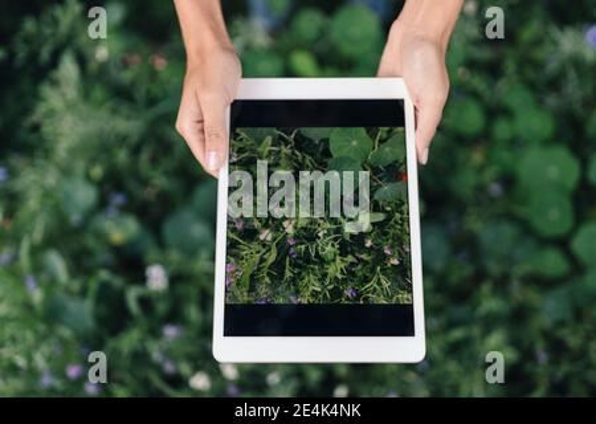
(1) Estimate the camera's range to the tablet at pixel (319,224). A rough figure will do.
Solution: 0.76 m
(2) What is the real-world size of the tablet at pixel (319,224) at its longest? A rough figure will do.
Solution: 0.19 m
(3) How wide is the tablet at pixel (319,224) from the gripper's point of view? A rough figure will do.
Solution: 0.13 m
